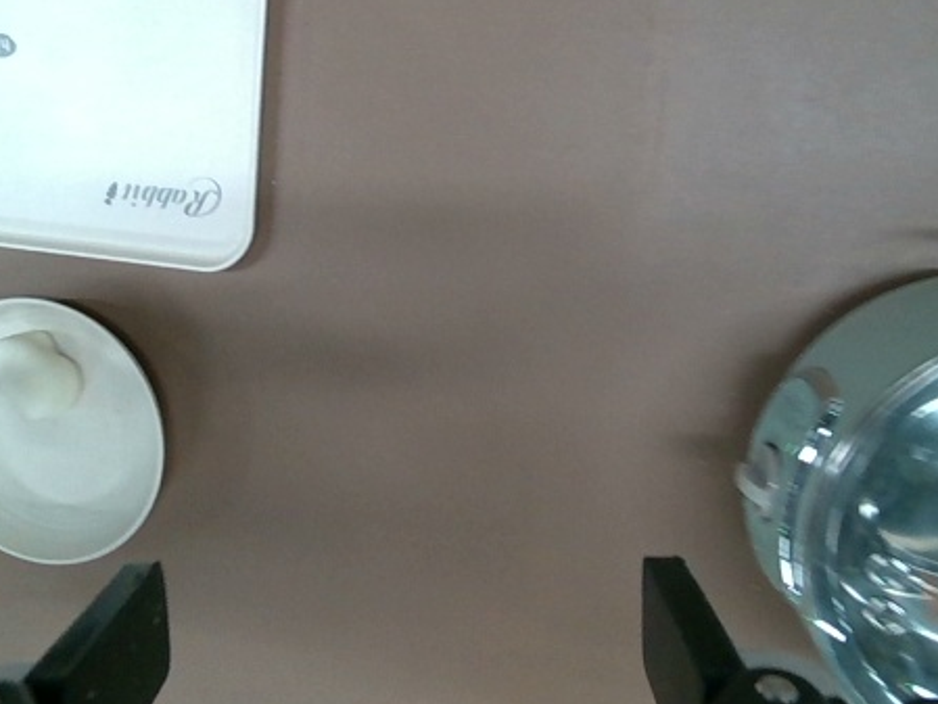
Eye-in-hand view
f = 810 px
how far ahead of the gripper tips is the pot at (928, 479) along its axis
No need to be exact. 28 cm
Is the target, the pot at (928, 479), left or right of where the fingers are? Right
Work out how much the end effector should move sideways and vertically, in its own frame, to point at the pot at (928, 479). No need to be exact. Right: 28 cm, down: 9 cm
